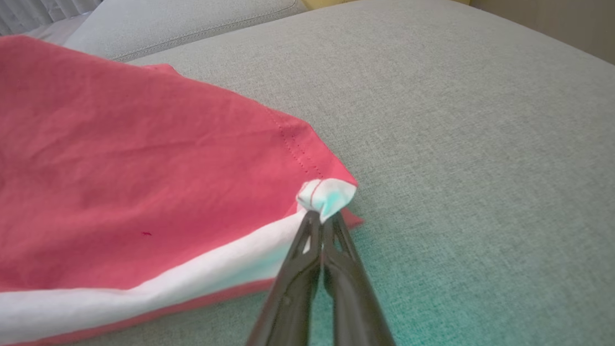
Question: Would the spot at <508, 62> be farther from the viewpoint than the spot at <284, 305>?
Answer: yep

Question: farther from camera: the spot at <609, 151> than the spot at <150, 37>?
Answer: nope

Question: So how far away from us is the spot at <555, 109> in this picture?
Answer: 16.9 centimeters

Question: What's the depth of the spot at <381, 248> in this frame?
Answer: 12.3 centimeters

